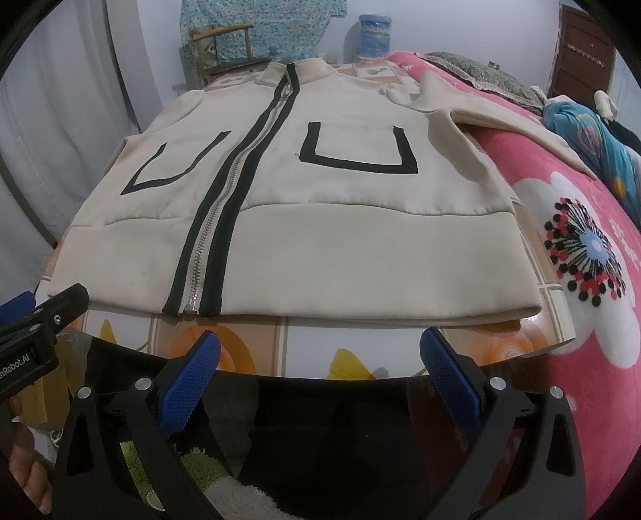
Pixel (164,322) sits 153 millimetres from the camera.
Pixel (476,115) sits 241 millimetres from the camera.
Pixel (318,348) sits 142 millimetres from the camera.
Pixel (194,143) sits 270 millimetres from the camera.
